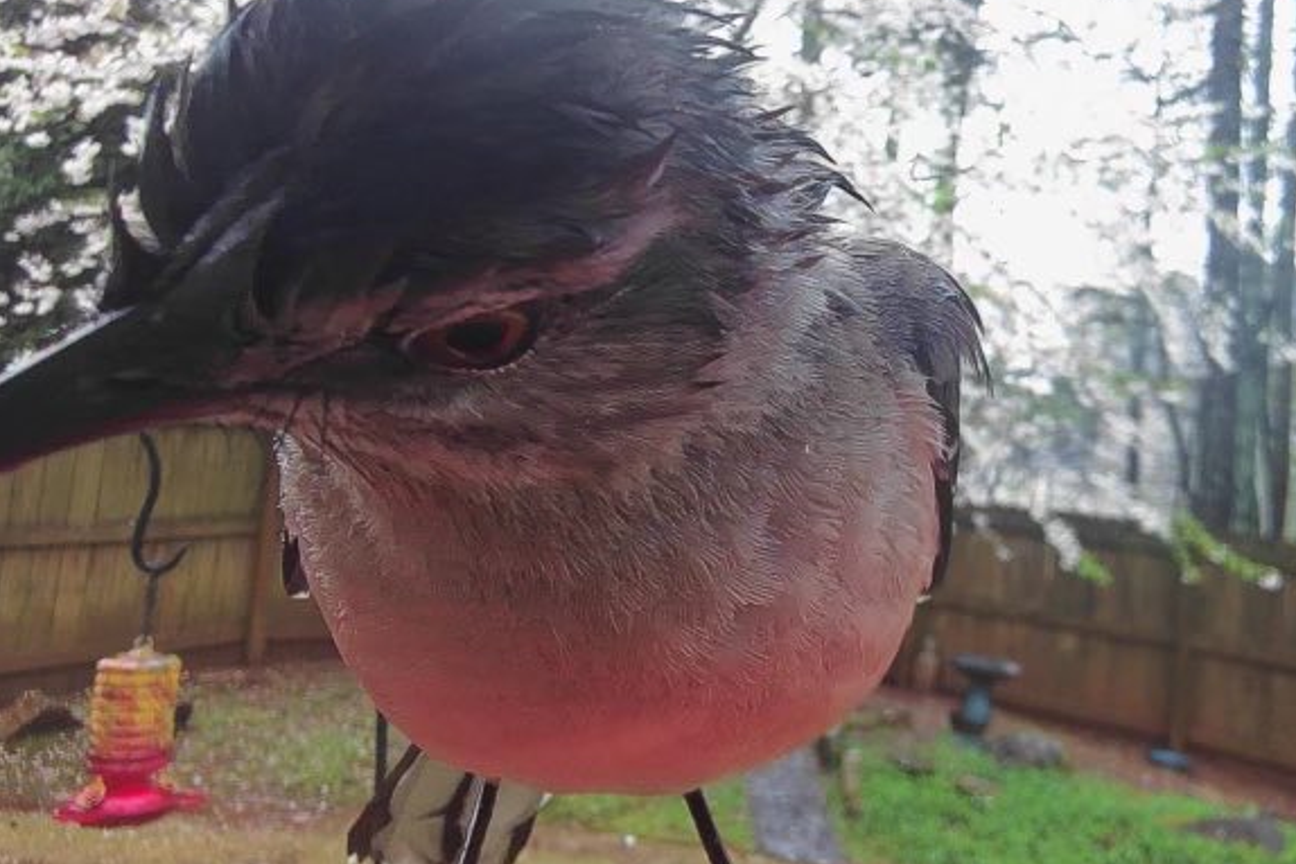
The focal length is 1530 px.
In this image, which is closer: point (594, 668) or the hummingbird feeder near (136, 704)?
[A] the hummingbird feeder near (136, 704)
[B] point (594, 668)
[B]
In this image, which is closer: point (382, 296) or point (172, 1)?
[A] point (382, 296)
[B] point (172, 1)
[A]
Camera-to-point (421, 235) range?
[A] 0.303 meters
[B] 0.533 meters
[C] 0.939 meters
[C]
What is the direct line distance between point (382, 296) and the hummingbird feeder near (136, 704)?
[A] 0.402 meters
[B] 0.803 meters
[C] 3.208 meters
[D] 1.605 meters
[B]
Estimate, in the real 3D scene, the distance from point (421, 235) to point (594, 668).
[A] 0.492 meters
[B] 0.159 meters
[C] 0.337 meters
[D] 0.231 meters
[C]
